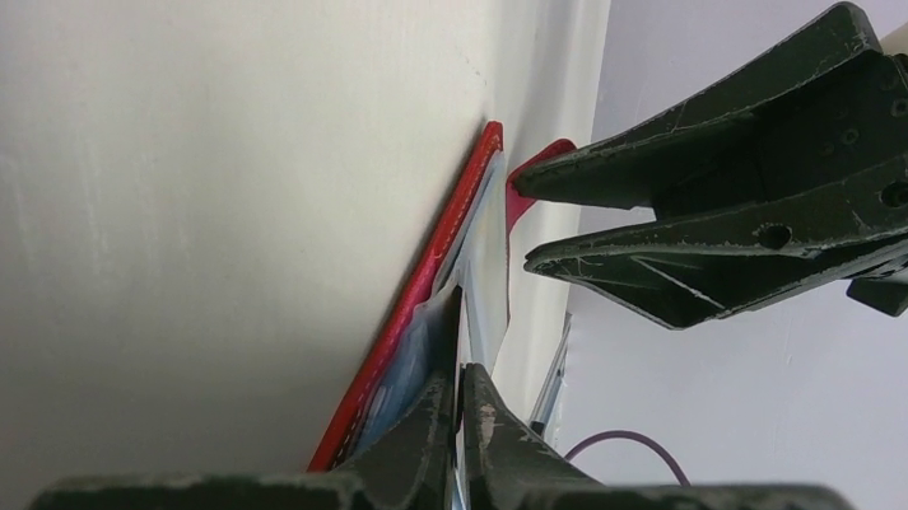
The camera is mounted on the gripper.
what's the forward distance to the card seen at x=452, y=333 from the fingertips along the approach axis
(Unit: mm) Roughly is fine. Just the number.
10

